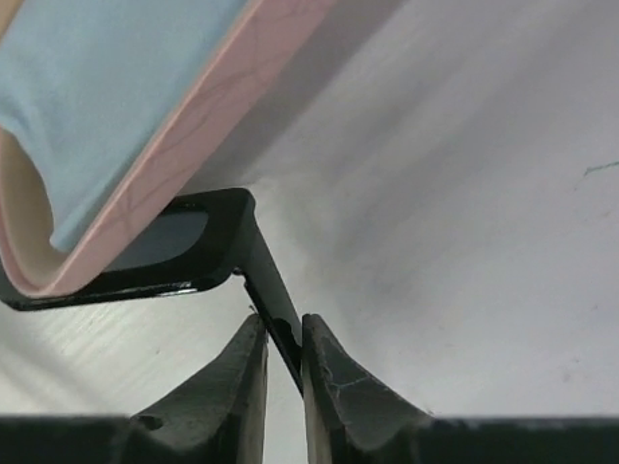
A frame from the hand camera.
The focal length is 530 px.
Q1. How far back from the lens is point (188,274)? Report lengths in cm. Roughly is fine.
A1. 11 centimeters

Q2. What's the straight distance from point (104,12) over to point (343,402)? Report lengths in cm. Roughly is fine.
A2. 9 centimeters

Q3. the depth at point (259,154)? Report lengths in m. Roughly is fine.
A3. 0.15 meters

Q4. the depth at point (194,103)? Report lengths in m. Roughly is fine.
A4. 0.08 meters

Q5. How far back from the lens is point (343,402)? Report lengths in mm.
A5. 83 millimeters

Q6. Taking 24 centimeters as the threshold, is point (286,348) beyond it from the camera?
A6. No

